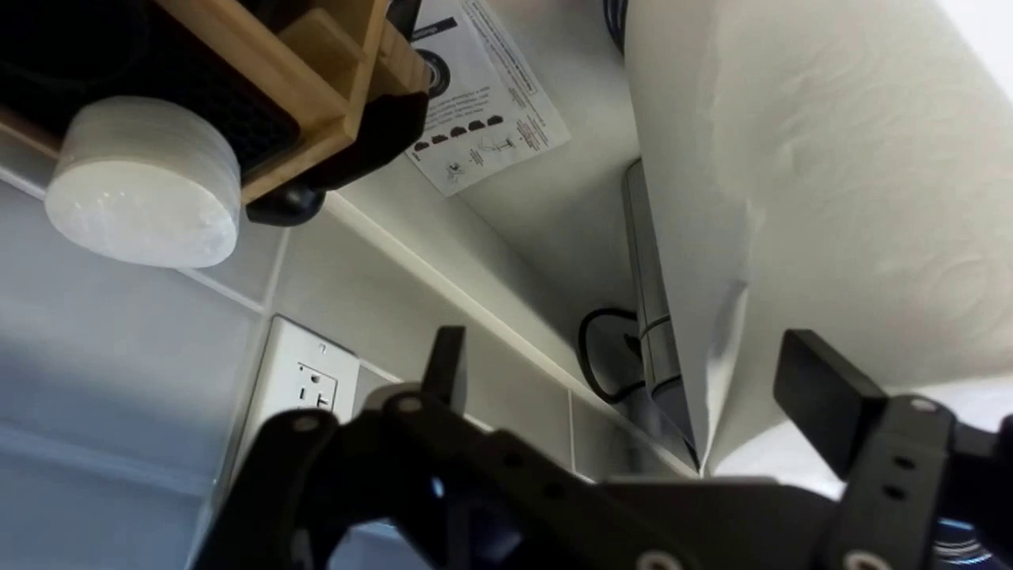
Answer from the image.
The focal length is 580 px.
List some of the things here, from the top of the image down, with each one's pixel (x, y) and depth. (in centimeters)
wooden organizer box: [323, 69]; 26.2 cm
white instruction sheet: [488, 112]; 47.0 cm
white paper towel roll: [842, 170]; 19.9 cm
white round container: [152, 182]; 21.3 cm
white electrical outlet: [300, 369]; 35.4 cm
gray appliance with cord: [662, 375]; 41.7 cm

